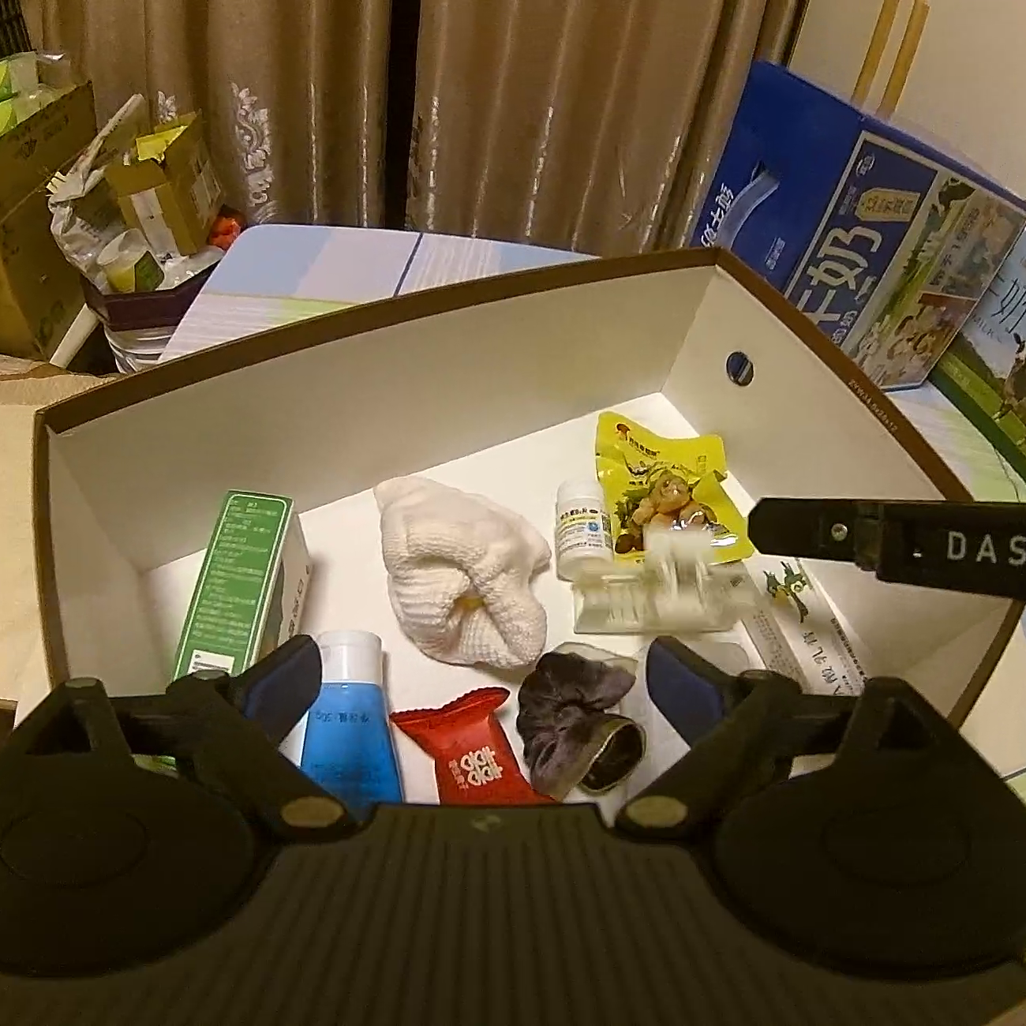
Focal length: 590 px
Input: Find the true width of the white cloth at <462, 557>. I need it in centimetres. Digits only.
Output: 5.9
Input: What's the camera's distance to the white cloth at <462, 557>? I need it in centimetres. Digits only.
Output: 22.4
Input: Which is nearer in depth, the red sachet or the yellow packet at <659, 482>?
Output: red sachet
